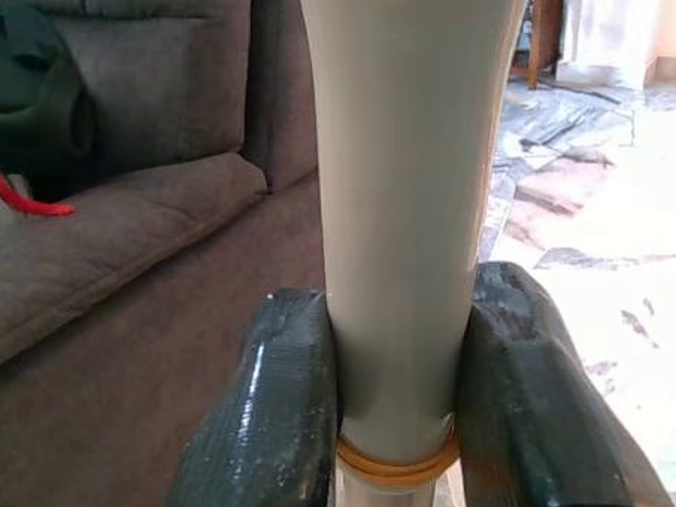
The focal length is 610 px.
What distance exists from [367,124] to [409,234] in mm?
14

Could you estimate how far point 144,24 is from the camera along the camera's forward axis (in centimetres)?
77.3

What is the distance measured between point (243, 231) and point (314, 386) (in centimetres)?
76.9

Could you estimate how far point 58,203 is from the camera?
0.734m

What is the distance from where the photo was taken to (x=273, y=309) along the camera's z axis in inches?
3.41

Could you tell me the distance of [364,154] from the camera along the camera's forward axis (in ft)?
0.225

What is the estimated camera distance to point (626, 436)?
0.062 meters

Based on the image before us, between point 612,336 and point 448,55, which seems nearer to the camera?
point 448,55

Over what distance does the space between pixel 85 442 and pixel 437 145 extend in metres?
0.727

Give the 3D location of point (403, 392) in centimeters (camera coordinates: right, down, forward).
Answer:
(0.9, 2.0, 8.6)

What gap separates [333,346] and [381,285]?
1.5cm

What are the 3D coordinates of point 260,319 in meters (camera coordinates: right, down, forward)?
(-0.011, 0.009, 0.085)

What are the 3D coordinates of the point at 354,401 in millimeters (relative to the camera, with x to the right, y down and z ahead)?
(2, 22, 90)

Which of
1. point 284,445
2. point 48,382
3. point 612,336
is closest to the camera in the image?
point 284,445

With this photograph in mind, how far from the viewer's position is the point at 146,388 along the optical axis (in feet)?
2.428

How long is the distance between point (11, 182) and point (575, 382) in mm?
827

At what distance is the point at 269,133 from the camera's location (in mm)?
852

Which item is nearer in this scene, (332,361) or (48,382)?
(332,361)

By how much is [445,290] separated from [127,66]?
792mm

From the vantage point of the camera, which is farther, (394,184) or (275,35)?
(275,35)

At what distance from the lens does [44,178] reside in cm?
77.0

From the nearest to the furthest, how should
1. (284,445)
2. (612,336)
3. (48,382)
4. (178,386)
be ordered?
1. (284,445)
2. (48,382)
3. (178,386)
4. (612,336)

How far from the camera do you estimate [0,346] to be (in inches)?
22.78
